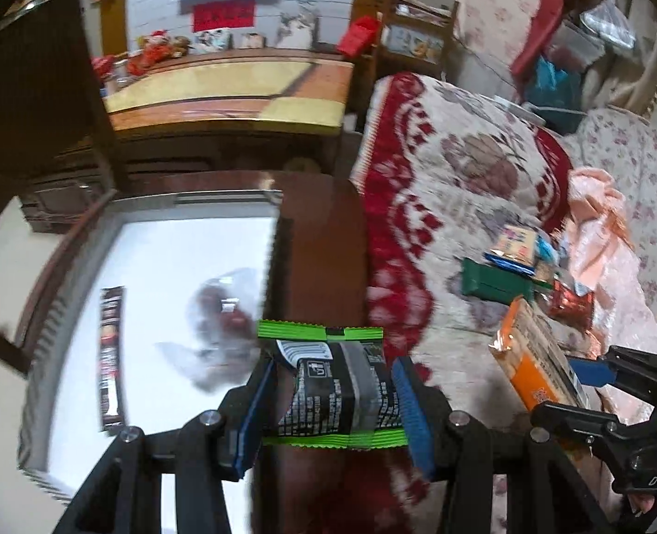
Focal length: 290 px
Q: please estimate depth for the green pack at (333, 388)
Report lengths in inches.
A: 3.7 inches.
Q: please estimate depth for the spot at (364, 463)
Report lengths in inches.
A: 7.0 inches.
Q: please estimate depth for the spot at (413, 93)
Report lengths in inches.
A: 19.4 inches.
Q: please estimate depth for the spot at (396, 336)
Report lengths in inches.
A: 10.0 inches.
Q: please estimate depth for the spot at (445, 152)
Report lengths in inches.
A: 18.0 inches.
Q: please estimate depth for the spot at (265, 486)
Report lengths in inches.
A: 5.8 inches.
